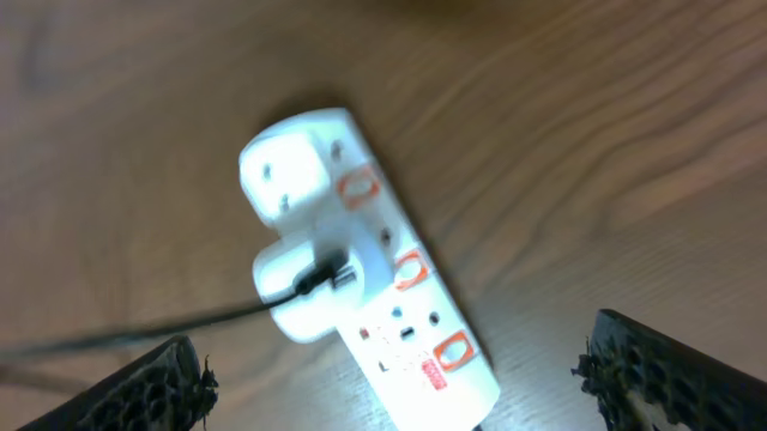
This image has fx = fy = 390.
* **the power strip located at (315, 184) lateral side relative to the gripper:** left
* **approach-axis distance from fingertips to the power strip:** 12.6 cm
